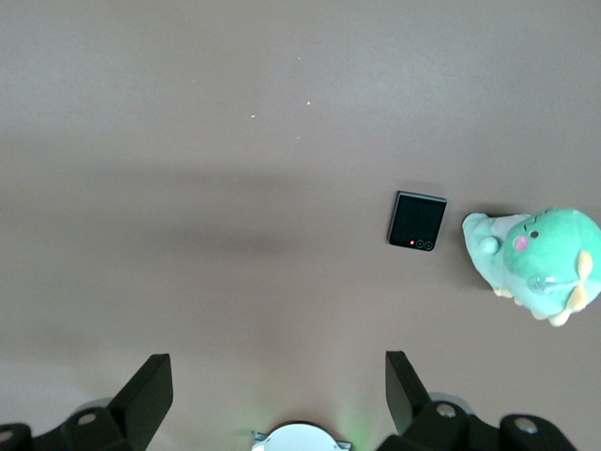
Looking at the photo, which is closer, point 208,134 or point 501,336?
point 208,134

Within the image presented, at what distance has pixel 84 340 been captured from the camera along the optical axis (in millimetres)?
657

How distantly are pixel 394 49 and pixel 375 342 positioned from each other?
45.3 centimetres

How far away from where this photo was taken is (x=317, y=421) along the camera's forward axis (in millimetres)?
667

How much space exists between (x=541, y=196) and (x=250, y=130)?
1.433ft

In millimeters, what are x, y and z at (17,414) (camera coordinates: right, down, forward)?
(-567, 373, 717)

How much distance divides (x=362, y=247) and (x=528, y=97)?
310mm

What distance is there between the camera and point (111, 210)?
0.584 metres

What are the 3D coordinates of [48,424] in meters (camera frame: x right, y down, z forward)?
(-0.507, 0.393, 0.718)

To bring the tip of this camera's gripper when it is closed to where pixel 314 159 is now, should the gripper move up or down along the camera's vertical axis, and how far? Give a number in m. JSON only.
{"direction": "up", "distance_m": 0.160}

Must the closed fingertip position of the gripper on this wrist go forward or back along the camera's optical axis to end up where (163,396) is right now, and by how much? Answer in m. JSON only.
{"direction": "back", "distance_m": 0.022}

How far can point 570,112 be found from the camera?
1.617ft

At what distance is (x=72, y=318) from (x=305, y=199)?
473 millimetres

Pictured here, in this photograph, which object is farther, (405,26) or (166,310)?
(166,310)

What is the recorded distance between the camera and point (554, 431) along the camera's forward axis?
9.4 centimetres

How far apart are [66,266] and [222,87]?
0.406 meters

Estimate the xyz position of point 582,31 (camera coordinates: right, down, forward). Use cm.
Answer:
(36.2, -25.3, 46.7)

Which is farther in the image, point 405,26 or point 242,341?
point 242,341

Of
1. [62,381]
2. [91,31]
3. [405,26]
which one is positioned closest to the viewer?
[405,26]

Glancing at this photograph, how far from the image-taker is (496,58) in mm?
483

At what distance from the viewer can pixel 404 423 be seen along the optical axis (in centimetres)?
12.2

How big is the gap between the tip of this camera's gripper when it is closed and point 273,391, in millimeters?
548

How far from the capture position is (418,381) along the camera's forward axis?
0.399ft

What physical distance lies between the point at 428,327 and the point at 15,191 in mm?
713

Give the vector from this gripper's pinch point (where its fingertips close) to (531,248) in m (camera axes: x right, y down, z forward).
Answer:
(0.261, -0.036, 0.232)

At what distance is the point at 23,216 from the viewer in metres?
0.598

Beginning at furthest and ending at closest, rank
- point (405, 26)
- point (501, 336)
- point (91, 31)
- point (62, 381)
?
point (62, 381) > point (501, 336) > point (91, 31) > point (405, 26)
